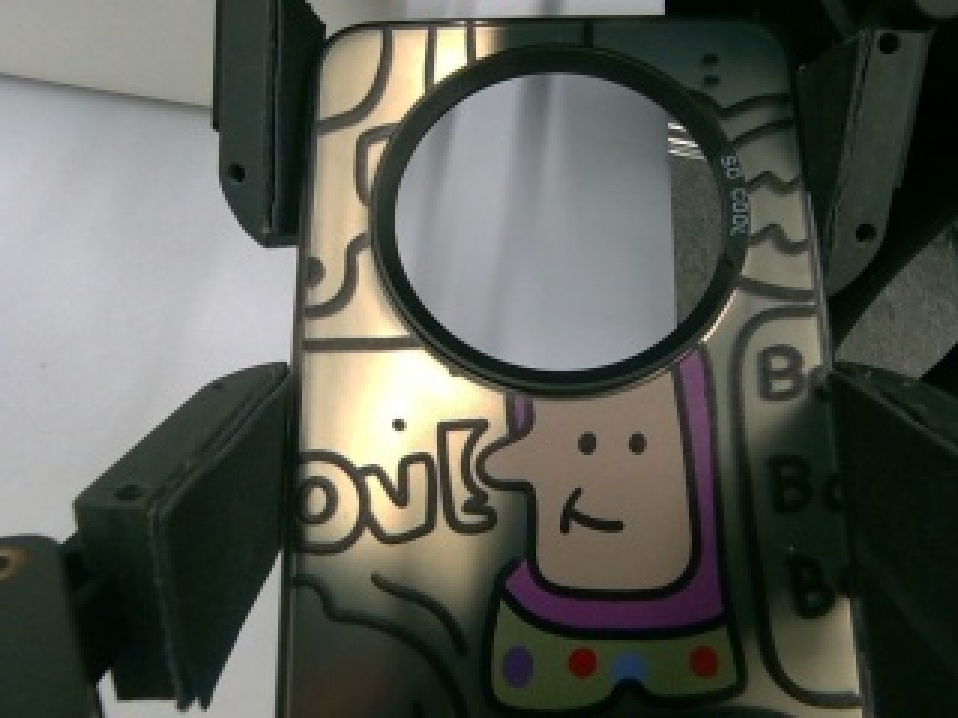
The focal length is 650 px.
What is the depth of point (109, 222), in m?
0.220
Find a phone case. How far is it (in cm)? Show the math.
Position in the image: (507, 590)
Edge pixels: (295, 369), (825, 365)
Size in pixels = sqrt((825 - 295)**2 + (369 - 365)**2) = 530 px
Actual size ~ 7.1 cm
Depth = focal length * actual size / size in pixels = 650 * 7.1 / 530 = 8.7 cm
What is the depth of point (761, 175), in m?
0.092
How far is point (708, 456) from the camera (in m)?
0.083
